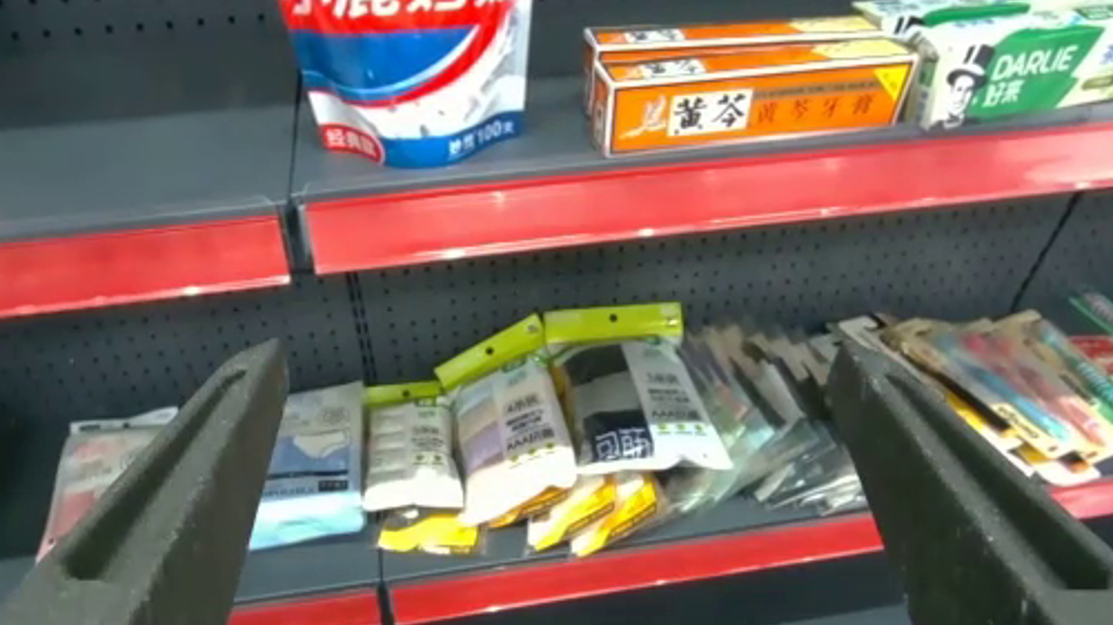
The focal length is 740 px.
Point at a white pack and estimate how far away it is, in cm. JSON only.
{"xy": [415, 481], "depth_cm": 72.9}
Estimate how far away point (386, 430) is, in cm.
79.0
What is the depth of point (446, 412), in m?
0.81
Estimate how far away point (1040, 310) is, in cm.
99.1
